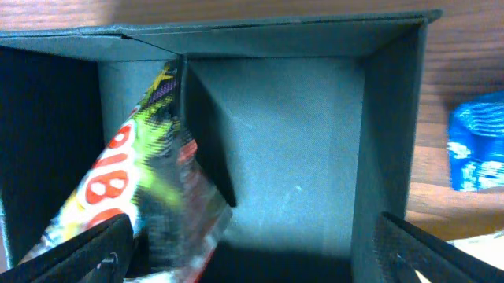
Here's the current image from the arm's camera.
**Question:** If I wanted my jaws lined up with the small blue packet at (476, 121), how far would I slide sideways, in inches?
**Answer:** 4.7 inches right.

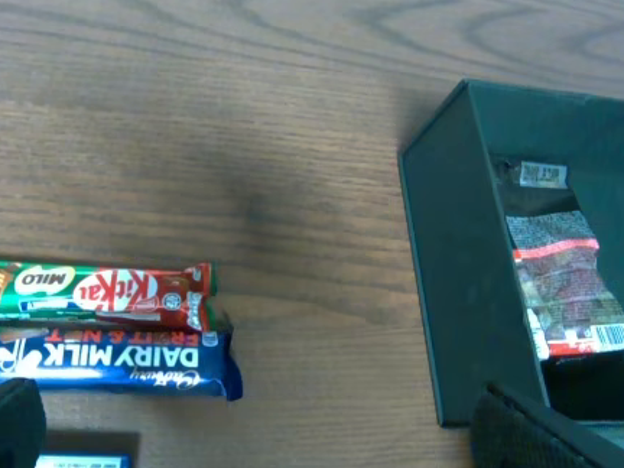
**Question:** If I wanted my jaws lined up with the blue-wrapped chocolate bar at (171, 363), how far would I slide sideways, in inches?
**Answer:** 1.6 inches left.

